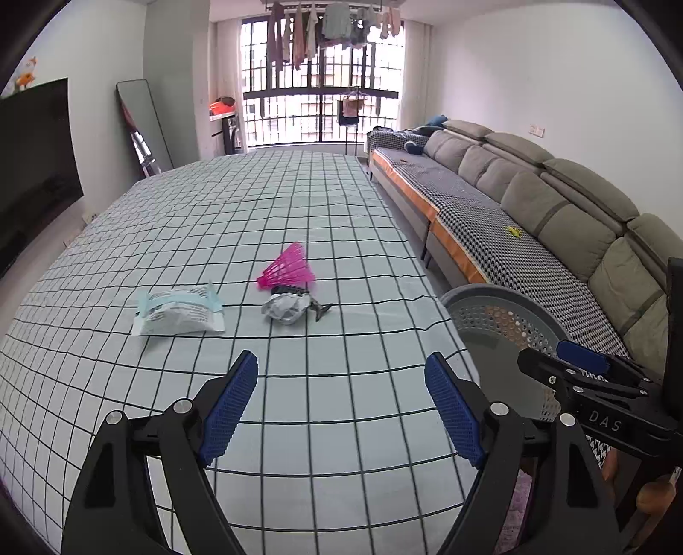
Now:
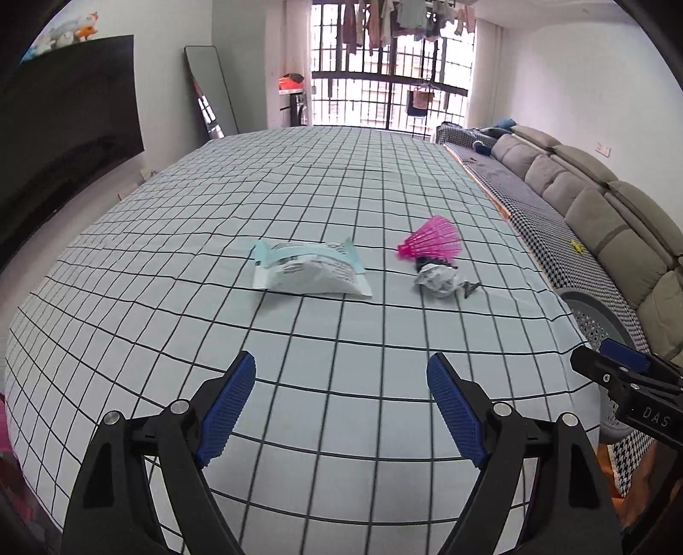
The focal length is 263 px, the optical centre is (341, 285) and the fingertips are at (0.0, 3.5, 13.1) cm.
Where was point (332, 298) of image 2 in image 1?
[194, 336]
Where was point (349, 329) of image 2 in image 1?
[203, 362]
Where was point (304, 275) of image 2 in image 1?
[167, 320]
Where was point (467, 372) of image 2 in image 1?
[303, 396]
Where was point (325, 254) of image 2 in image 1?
[183, 300]
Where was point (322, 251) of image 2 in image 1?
[183, 297]
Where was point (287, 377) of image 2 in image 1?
[158, 405]
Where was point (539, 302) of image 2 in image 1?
[410, 311]
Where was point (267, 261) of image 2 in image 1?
[145, 310]
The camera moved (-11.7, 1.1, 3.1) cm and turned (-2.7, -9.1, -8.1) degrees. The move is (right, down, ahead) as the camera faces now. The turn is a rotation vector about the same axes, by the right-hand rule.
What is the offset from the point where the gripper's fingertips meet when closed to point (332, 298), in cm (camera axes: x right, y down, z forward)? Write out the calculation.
In image 1: (194, 336)
Lens distortion: too large to triangulate
Depth ≈ 24.9 cm
Right of the camera = (x − centre x) × depth ÷ focal length = (332 − 341) × 24.9 ÷ 263 = -0.9 cm
Down from the camera = (y − centre y) × depth ÷ focal length = (298 − 285) × 24.9 ÷ 263 = 1.2 cm
From the fingertips = (right, down, depth) − fingertips = (-0.9, 1.2, 24.9) − (0.0, 3.5, 13.1) = (-0.9, -2.3, 11.8) cm
Would closing now pinch that exact spot? no
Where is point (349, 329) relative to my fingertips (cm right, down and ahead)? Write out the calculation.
In image 1: (203, 362)
Lens distortion: too large to triangulate
Depth ≈ 22.3 cm
Right of the camera = (x − centre x) × depth ÷ focal length = (349 − 341) × 22.3 ÷ 263 = 0.7 cm
Down from the camera = (y − centre y) × depth ÷ focal length = (329 − 285) × 22.3 ÷ 263 = 3.7 cm
From the fingertips = (right, down, depth) − fingertips = (0.7, 3.7, 22.3) − (0.0, 3.5, 13.1) = (0.7, 0.2, 9.2) cm
Would closing now pinch that exact spot? no
